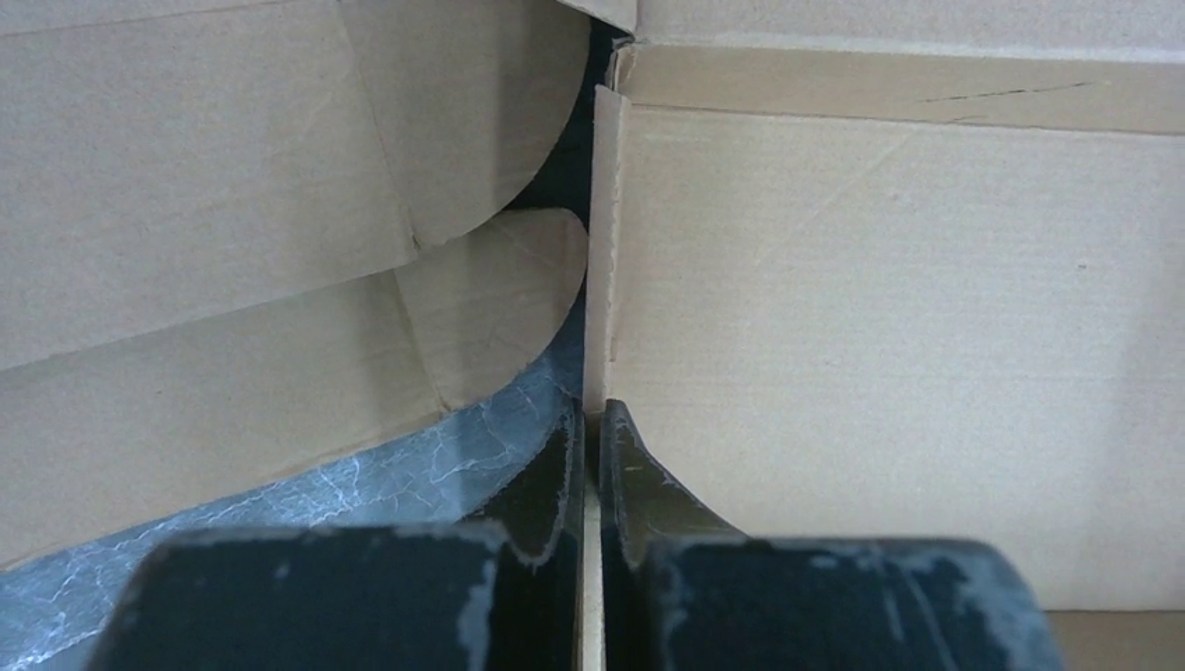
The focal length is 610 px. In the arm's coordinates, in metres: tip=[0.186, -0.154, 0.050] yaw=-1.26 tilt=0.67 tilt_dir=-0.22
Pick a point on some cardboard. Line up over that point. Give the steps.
Cardboard: at (162, 420)
Where the gripper would land: (542, 357)
Offset right in the picture ~ -0.099 m
Offset up in the picture ~ 0.000 m
Picture right, in the arm's axes = (cos(yaw), sin(yaw)) = (cos(-1.26), sin(-1.26)) = (0.306, -0.952)
Picture up, in the arm's axes = (-sin(yaw), cos(yaw)) = (0.952, 0.306)
Move = offset right * picture right + offset up * picture up = -0.099 * (0.306, -0.952) + 0.000 * (0.952, 0.306) = (-0.030, 0.094) m
New position = tip + move = (0.186, -0.154) + (-0.030, 0.094) = (0.156, -0.060) m
Length of the move = sqrt((-0.030)**2 + 0.094**2) = 0.099 m
Lined up already (within 0.02 m)? 0.099 >= 0.02, so no
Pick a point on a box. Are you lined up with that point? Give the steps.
Box: at (886, 338)
Where the gripper would land: (542, 357)
Offset right in the picture ~ 0.113 m
Offset up in the picture ~ -0.001 m
Picture right, in the arm's axes = (cos(yaw), sin(yaw)) = (cos(-1.26), sin(-1.26)) = (0.306, -0.952)
Picture up, in the arm's axes = (-sin(yaw), cos(yaw)) = (0.952, 0.306)
Move = offset right * picture right + offset up * picture up = 0.113 * (0.306, -0.952) + (-0.001) * (0.952, 0.306) = (0.034, -0.108) m
New position = tip + move = (0.186, -0.154) + (0.034, -0.108) = (0.220, -0.262) m
Length of the move = sqrt(0.034**2 + (-0.108)**2) = 0.113 m
Lined up (within 0.02 m)? 0.113 >= 0.02, so no
